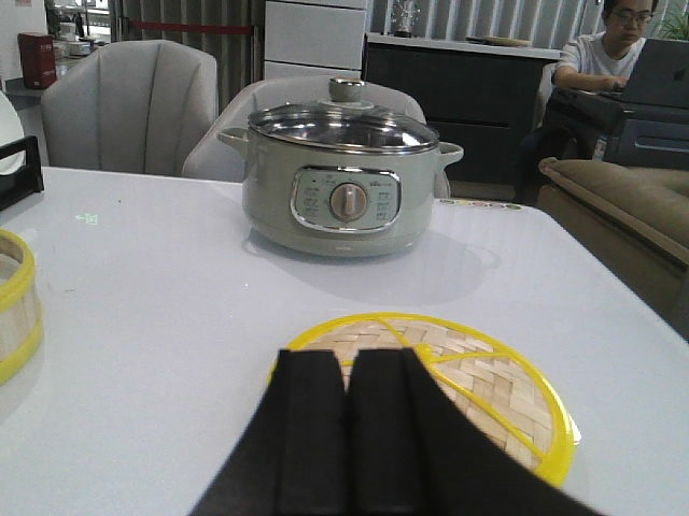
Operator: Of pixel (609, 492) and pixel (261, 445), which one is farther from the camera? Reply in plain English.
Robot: Pixel (609, 492) is further.
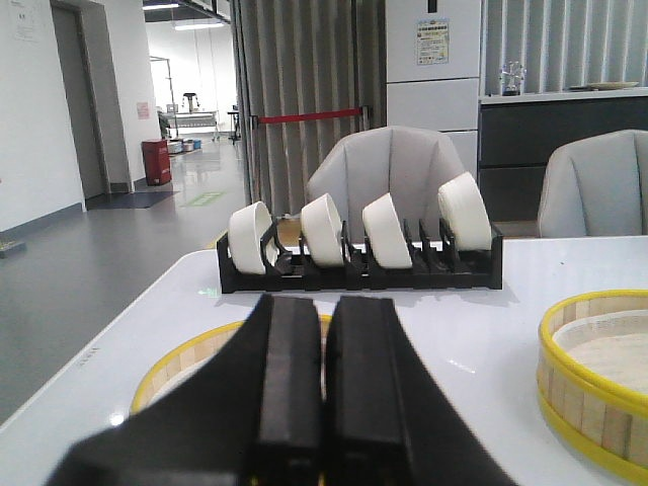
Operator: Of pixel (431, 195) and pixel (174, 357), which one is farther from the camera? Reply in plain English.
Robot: Pixel (431, 195) is further.
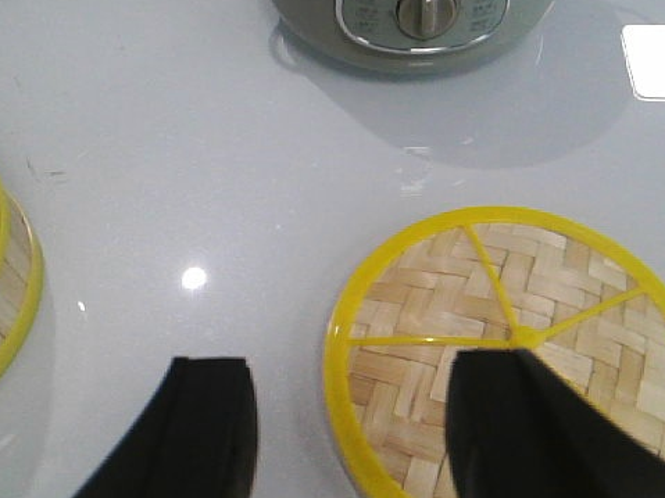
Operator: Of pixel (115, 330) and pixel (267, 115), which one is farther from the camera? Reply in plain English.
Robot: Pixel (267, 115) is further.
